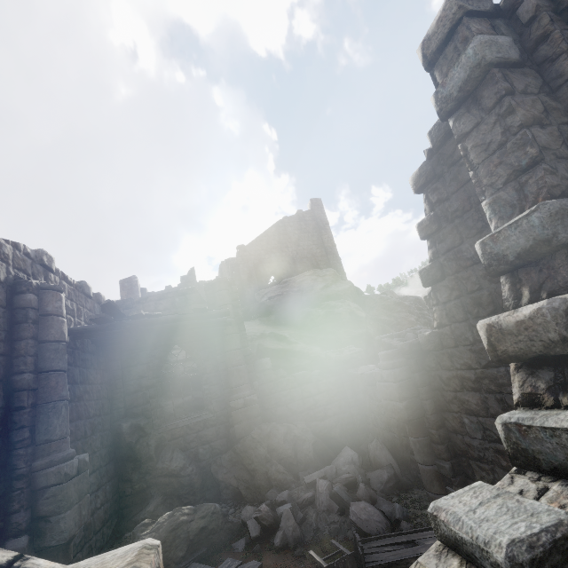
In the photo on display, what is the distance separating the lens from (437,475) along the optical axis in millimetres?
6730

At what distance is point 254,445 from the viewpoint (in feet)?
31.0

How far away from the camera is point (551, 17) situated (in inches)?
141

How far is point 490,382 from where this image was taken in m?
5.45

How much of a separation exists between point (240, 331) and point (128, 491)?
6250 millimetres

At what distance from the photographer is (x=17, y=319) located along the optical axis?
5.79 metres

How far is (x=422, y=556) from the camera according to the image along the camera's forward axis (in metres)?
2.35

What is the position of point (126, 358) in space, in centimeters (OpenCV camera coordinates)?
(-590, 281, 1064)

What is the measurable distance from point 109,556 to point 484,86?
6004 millimetres

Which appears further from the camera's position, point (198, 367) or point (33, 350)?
point (198, 367)

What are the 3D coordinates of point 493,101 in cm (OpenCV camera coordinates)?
(262, -228, 356)

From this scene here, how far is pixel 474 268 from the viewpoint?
538 cm

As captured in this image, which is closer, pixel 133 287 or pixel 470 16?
pixel 470 16

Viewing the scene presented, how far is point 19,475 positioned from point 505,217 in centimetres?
862

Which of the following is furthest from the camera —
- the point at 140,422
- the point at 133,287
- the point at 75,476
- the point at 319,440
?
the point at 133,287

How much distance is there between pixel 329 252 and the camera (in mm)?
29922

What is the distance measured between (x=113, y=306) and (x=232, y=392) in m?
5.51

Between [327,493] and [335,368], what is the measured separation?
5.20m

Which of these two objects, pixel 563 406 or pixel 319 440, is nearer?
pixel 563 406

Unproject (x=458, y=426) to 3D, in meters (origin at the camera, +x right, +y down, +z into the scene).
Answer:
(3.93, 3.21, 6.40)

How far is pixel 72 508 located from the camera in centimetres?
532

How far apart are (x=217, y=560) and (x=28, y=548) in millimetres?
3656

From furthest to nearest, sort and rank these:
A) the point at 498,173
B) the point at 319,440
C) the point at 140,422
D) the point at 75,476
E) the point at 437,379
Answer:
the point at 319,440, the point at 140,422, the point at 437,379, the point at 75,476, the point at 498,173
